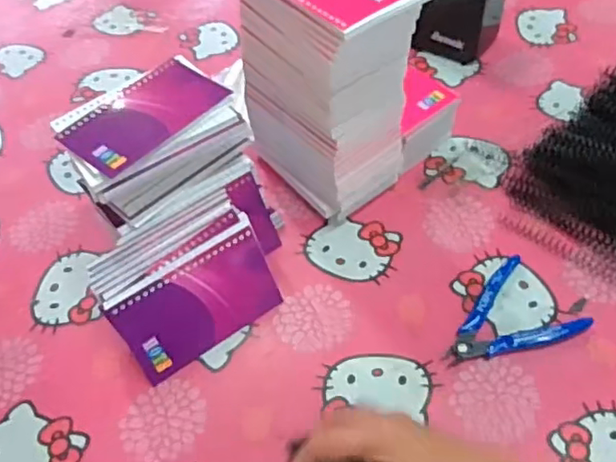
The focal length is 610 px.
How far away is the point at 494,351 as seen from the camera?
48.6cm

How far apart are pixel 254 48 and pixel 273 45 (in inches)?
1.50

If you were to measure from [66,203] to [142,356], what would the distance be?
227mm

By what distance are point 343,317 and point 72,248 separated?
0.275 metres

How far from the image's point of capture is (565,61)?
731 mm

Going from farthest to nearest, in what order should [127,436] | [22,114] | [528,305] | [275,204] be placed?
[22,114]
[275,204]
[528,305]
[127,436]

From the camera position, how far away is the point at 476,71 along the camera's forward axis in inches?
28.80

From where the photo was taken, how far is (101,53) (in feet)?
2.685

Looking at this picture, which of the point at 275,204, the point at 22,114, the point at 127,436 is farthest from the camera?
the point at 22,114

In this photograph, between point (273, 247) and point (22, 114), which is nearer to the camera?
point (273, 247)

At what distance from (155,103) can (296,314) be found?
21.8 centimetres

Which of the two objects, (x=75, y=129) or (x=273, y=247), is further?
(x=273, y=247)

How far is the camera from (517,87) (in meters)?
0.704

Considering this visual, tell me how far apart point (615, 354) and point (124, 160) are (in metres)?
0.419

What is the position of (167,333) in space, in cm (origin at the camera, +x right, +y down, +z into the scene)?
(-11.3, 8.2, 49.1)

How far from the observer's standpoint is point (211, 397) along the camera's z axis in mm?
487

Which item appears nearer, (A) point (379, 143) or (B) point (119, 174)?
(B) point (119, 174)

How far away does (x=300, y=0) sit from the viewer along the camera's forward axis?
44.2 cm

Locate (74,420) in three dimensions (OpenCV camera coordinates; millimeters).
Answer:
(-184, 150, 482)

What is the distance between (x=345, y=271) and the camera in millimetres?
557

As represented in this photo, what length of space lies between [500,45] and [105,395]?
0.603m

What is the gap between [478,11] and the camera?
2.268 feet

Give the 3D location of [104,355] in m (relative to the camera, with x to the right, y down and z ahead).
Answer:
(-0.171, 0.105, 0.514)
